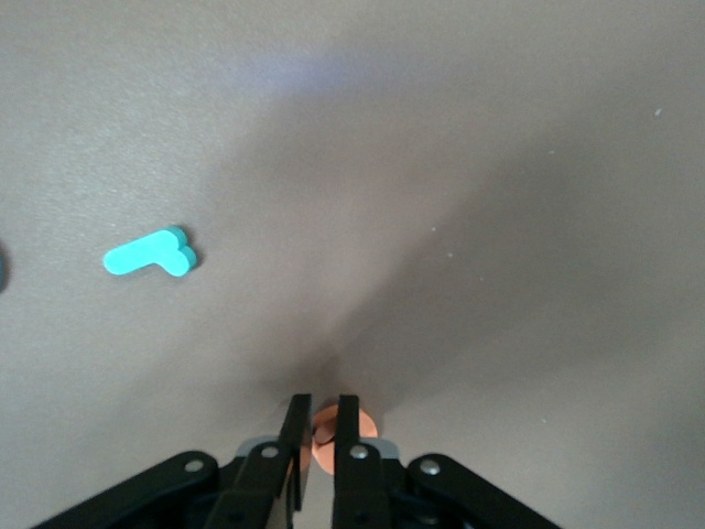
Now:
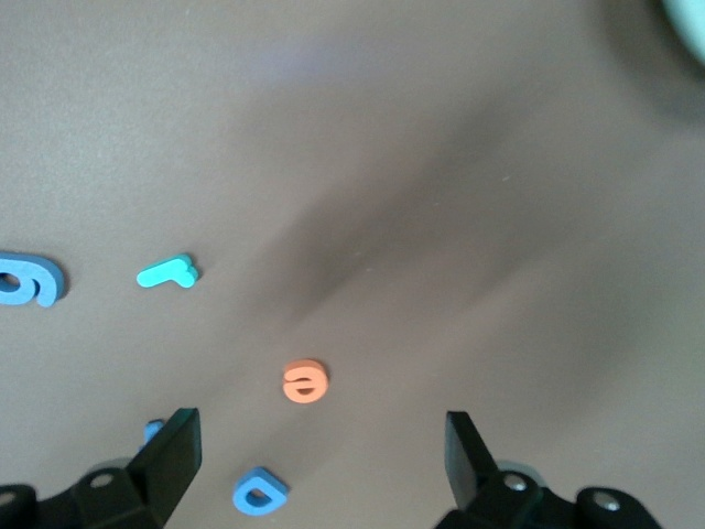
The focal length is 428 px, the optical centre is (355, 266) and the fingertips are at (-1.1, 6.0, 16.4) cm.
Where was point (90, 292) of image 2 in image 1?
[40, 286]
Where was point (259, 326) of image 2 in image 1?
[286, 341]
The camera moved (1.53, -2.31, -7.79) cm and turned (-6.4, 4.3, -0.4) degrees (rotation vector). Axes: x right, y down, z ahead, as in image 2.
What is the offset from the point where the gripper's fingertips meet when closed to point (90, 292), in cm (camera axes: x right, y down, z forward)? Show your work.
In image 1: (40, 286)
Lens distortion: small
Without the rotation = (40, 286) rotated by (6.4, -4.3, 0.4) degrees = (-13, 235)
Shift in x = -13 - 90 = -103 px
Pixels from centre = -13 - 355 = -368 px
Depth = (focal length * move right - pixels from centre * move ahead) / shift = (428 * 1.53 - (-368) * (-7.79)) / (-103) = (654.84 - 2866.72) / (-103) = -2211.88 / (-103) = 21.5 cm
Right of the camera = (x - centre x) * depth / focal length = (90 - 355) * 21.5 / 428 = -13.3 cm
Down from the camera = (y - centre y) * depth / focal length = (292 - 266) * 21.5 / 428 = 1.3 cm
From the fingertips = (right, down, depth) - fingertips = (-13.3, 1.3, 21.5) - (-1.1, 6.0, 16.4) = (-12.2, -4.7, 5.1) cm
Between the fingers? no
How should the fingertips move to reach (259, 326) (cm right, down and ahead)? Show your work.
In image 1: (286, 341)
Lens distortion: small
Without the rotation = (286, 341) rotated by (6.4, -4.3, 0.4) degrees = (253, 293)
Shift in y = 293 - 326 = -33 px
Pixels from centre = 293 - 266 = 27 px
Depth = (focal length * move down - pixels from centre * move ahead) / shift = (428 * (-2.31) - 27 * (-7.79)) / (-33) = (-988.68 - (-210.33)) / (-33) = -778.35 / (-33) = 23.6 cm
Right of the camera = (x - centre x) * depth / focal length = (259 - 355) * 23.6 / 428 = -5.3 cm
Down from the camera = (y - centre y) * depth / focal length = (326 - 266) * 23.6 / 428 = 3.3 cm
From the fingertips = (right, down, depth) - fingertips = (-5.3, 3.3, 23.6) - (-1.1, 6.0, 16.4) = (-4.2, -2.7, 7.2) cm
Between the fingers? no
